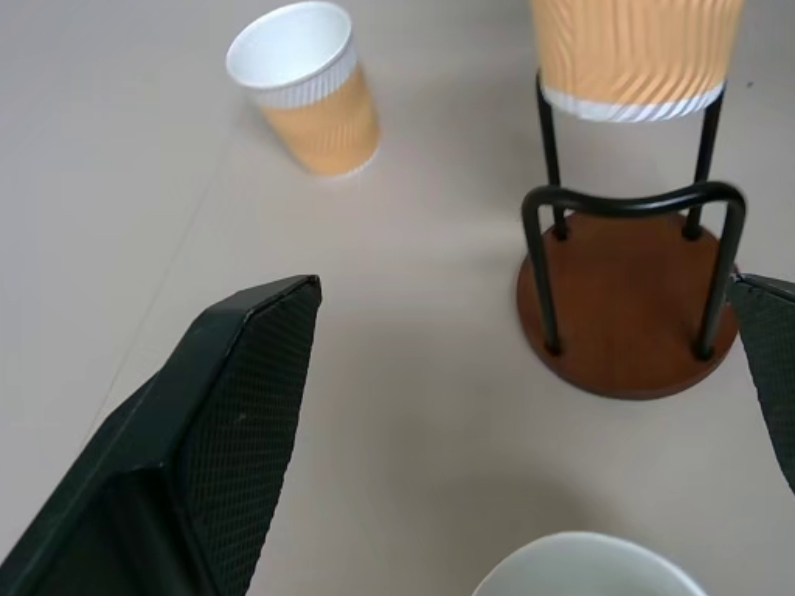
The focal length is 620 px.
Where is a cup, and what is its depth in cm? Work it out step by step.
Pixel: (294, 59)
Opposite edges: (279, 7), (323, 174)
Apparent span = √((323 − 279)² + (174 − 7)²) = 173 px
True span ≈ 10.0 cm
Depth = focal length × true span / apparent span = 620 × 10.0 / 173 = 35.8 cm
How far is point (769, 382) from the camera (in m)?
0.09
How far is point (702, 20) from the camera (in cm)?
16.6
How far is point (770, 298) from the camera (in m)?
0.09
